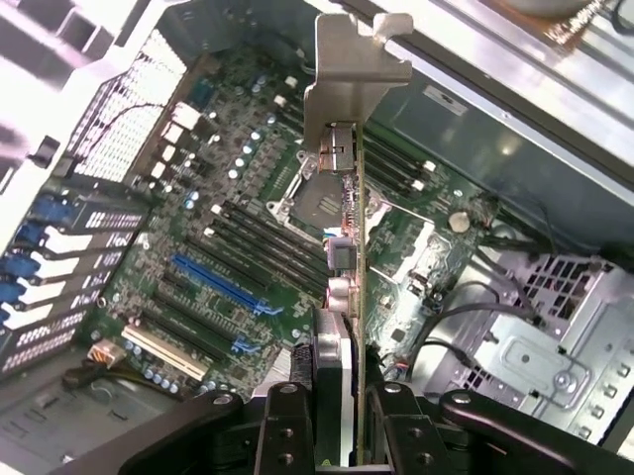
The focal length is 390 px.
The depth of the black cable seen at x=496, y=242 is three hundred eighty-one millimetres.
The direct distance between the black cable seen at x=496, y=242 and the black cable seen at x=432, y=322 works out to one hundred two millimetres.
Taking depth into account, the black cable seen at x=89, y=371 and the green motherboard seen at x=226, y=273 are one hundred thirty-seven millimetres apart.
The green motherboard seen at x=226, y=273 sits three hundred sixty-six millimetres from the camera.
